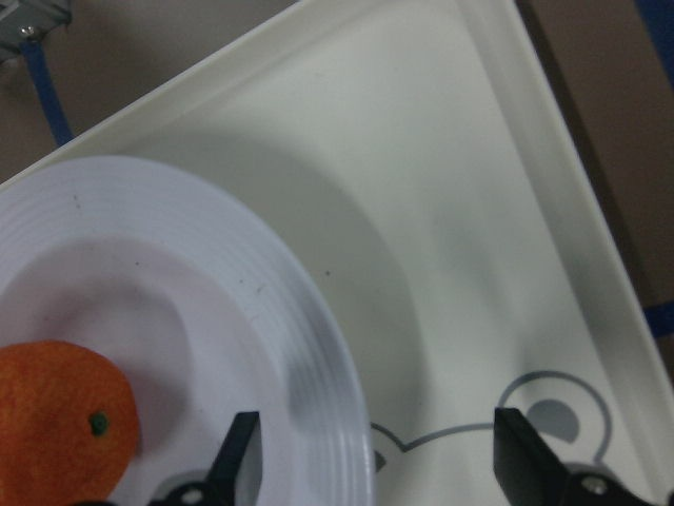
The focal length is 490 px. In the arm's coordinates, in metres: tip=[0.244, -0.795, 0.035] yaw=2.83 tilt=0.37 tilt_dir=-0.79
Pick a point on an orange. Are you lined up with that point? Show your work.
Orange: pixel (68, 419)
Where the gripper would land: (392, 415)
Gap right in the image ≈ -0.109 m
Gap up in the image ≈ 0.002 m
Image right, in the arm's axes = (cos(yaw), sin(yaw)) = (cos(2.83), sin(2.83)) = (-0.952, 0.307)
Image up, in the arm's axes = (-sin(yaw), cos(yaw)) = (-0.307, -0.952)
Move = gap right × image right + gap up × image up = -0.109 × (-0.952, 0.307) + 0.002 × (-0.307, -0.952) = (0.103, -0.035) m
New position = tip + move = (0.244, -0.795) + (0.103, -0.035) = (0.347, -0.830) m
Length of the move = √(0.103² + (-0.035)²) = 0.109 m
Lined up (within 0.02 m)? 0.109 ≥ 0.02, so no
